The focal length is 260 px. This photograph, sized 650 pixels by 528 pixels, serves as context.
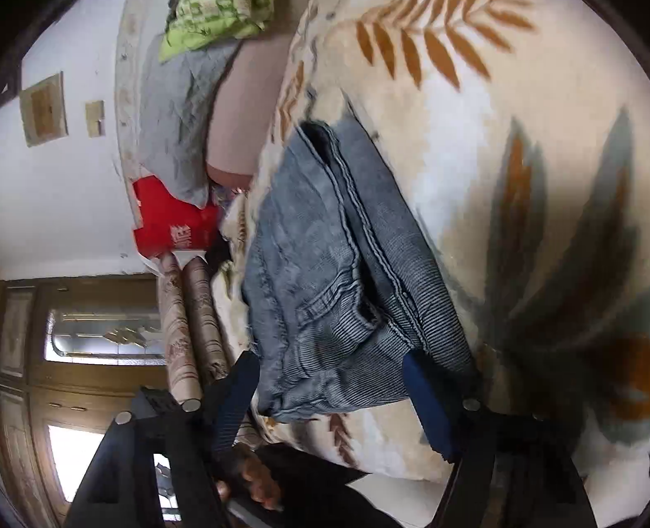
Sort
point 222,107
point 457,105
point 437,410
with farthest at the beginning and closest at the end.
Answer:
point 222,107
point 457,105
point 437,410

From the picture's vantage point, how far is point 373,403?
0.442 feet

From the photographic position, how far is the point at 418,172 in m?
0.116

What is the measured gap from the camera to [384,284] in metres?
0.127

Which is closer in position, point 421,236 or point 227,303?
point 421,236

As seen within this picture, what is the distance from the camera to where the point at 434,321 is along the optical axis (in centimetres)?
10.0

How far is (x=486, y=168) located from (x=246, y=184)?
79.8 cm

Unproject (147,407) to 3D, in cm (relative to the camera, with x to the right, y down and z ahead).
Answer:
(-18.4, 14.1, 18.1)

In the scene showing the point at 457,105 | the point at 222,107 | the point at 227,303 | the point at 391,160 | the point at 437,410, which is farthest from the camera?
the point at 227,303

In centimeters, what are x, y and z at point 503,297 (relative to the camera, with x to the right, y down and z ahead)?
(6.7, 1.1, 7.8)

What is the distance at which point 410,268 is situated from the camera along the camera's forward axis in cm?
11.4

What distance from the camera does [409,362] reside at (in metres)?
0.097

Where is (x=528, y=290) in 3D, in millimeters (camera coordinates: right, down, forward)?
(71, 8, 68)

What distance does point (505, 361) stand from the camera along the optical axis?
0.075 m

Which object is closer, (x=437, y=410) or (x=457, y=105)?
(x=437, y=410)

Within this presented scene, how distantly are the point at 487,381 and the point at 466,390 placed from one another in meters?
0.010

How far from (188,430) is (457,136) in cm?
15.5

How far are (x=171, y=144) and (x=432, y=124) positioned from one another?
765 mm

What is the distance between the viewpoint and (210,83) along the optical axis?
1.559ft

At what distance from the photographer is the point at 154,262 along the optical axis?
2.605 feet

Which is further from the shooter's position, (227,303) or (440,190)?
(227,303)

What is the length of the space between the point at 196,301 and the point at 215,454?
2.848 ft

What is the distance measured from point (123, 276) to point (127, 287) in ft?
0.270
